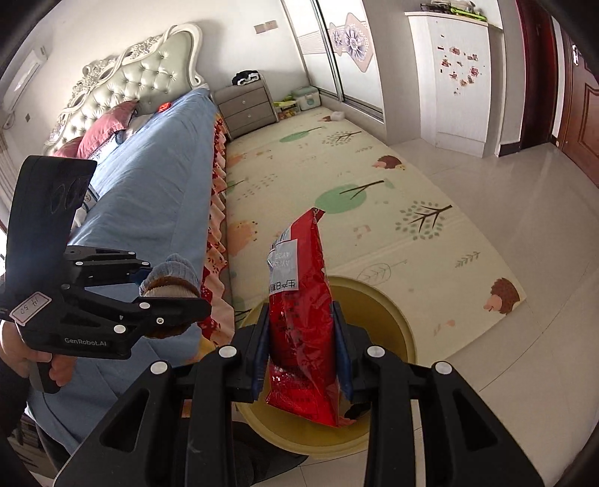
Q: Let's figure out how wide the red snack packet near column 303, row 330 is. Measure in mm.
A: roughly 29 millimeters
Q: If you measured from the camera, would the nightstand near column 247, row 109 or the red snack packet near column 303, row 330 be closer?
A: The red snack packet is in front.
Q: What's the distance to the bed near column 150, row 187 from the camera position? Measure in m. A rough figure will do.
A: About 0.43 meters.
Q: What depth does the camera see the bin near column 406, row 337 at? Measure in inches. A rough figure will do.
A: The depth is 11 inches.
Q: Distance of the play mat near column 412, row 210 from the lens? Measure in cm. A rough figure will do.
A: Approximately 75 centimeters.
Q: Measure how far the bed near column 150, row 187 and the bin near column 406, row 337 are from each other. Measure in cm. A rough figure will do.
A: About 58 centimeters, straight-line.
